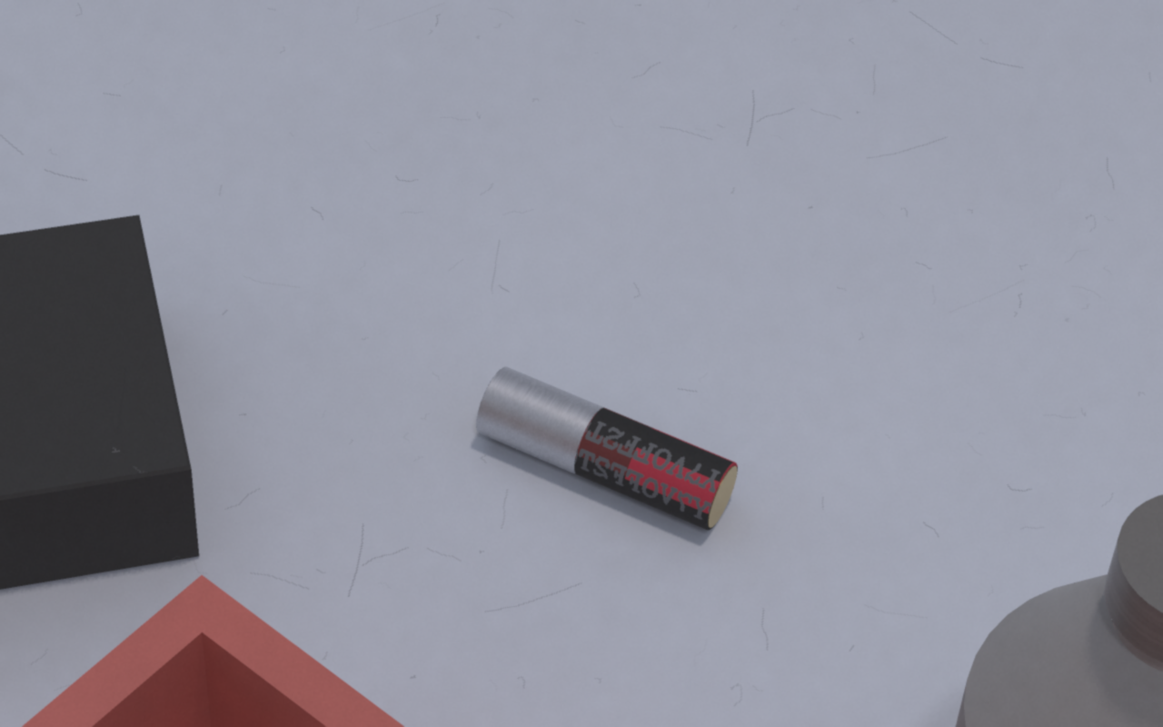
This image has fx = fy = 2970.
Q: camera to the battery at (x=607, y=447) distance pls
(in cm) Leave out the unit.
A: 73.6
Q: what is distance of pixel (x=20, y=714) to the camera
(in cm) Leave out the unit.
A: 69.6
Q: Could you work out the distance between pixel (x=235, y=656) and pixel (x=1079, y=708) (cm)? Leave out the unit.
A: 18.1
Q: How far would I have to move to get from pixel (x=143, y=453) to pixel (x=501, y=373) in a straight line (cm)? Leave out the unit.
A: 9.7
Q: Can you tell how far pixel (x=1079, y=708) is from the camera (cm)? Leave out the unit.
A: 53.9
